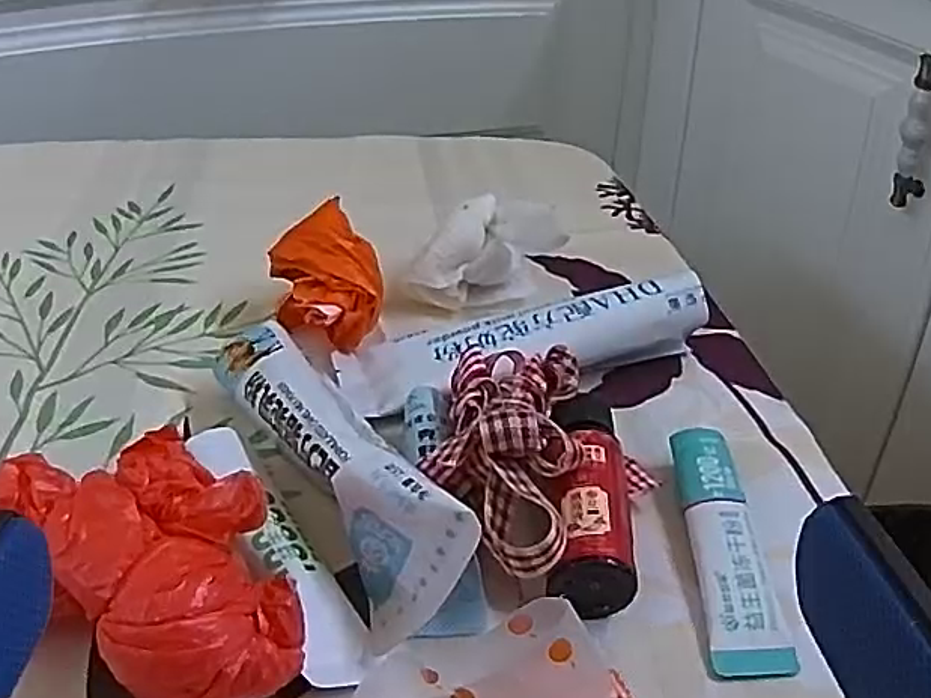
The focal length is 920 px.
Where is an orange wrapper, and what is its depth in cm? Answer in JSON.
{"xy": [322, 271], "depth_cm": 33.2}
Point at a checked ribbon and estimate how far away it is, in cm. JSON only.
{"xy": [515, 443], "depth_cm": 23.6}
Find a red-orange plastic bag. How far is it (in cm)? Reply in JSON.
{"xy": [166, 576], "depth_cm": 18.0}
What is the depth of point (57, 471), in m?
0.219
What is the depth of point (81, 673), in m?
0.199
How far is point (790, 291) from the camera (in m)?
0.798
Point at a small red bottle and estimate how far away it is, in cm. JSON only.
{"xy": [585, 513], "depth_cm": 23.0}
